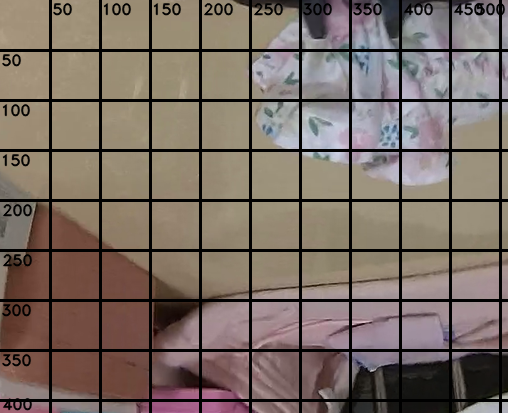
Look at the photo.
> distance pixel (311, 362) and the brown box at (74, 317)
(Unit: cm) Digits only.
42.9
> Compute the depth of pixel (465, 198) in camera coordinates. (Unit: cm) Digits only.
29.6
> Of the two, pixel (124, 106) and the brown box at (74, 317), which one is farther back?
brown box at (74, 317)
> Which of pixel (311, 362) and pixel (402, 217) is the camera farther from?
pixel (311, 362)
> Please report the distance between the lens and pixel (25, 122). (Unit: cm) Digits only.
23.5
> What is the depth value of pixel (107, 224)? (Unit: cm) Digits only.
34.8
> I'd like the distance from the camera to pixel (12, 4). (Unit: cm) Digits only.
16.2
